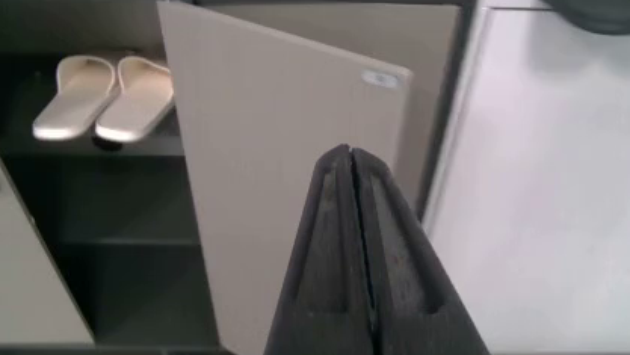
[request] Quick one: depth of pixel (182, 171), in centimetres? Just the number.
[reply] 66.9
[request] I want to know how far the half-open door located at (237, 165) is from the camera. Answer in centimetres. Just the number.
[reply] 39.1
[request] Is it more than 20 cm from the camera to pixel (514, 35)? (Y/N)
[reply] Y.
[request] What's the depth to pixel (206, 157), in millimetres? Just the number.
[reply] 408
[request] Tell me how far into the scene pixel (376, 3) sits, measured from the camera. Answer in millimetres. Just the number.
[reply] 338
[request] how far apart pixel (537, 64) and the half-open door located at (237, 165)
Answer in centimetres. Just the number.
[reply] 24.1
